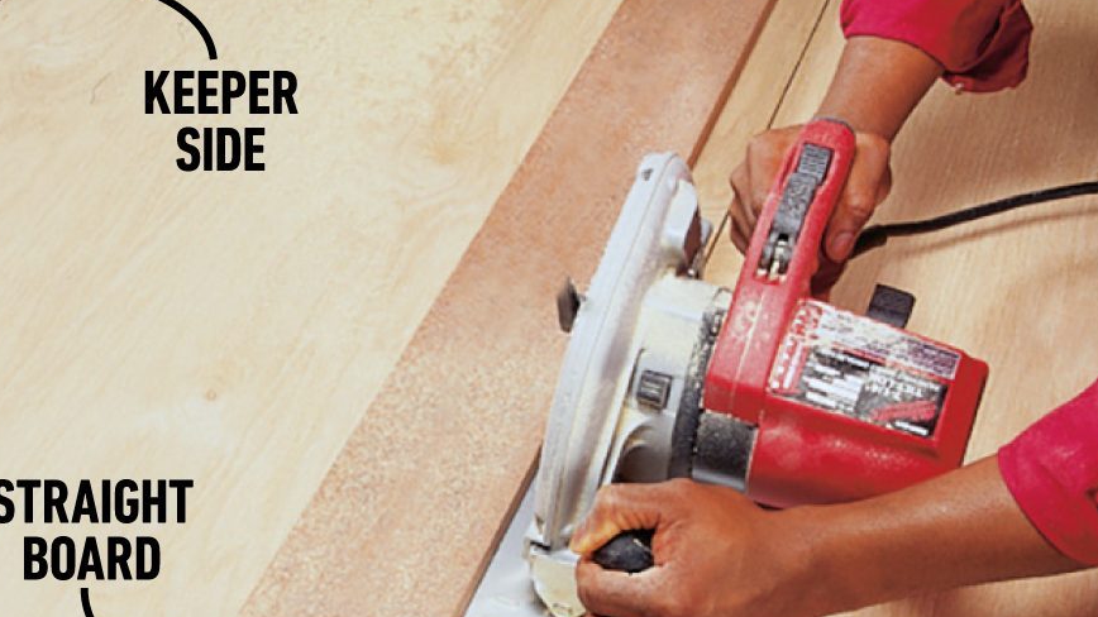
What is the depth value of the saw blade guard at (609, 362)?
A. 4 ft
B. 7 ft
A
